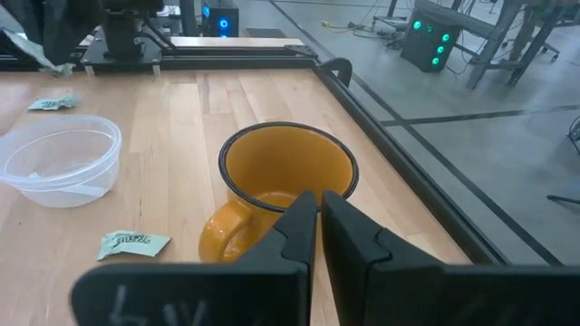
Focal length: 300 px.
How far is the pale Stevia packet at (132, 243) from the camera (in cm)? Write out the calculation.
Actual size ~ 5.7 cm
Endpoints: (101, 245), (167, 241)
Apparent size = sqrt((167 - 101)**2 + (245 - 241)**2) = 66 px
Distance = focal length * actual size / apparent size = 300 * 5.7 / 66 = 25.9 cm
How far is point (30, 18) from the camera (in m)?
0.235
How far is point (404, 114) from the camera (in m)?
2.391
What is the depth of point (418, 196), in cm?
36.2
